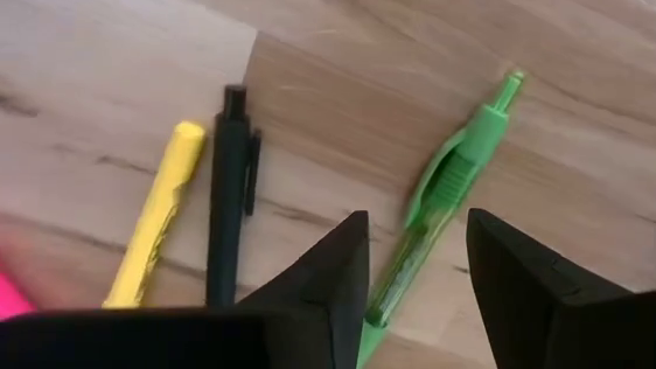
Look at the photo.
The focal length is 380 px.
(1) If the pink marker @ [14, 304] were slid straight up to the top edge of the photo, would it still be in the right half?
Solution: No
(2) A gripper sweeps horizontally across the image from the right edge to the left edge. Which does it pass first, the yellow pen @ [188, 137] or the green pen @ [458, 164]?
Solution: The green pen
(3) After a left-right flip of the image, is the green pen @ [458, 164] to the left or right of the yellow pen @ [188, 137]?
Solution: Left
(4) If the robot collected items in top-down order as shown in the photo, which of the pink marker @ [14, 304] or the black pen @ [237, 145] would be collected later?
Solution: The pink marker
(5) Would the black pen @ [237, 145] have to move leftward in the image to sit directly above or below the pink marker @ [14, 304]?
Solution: Yes
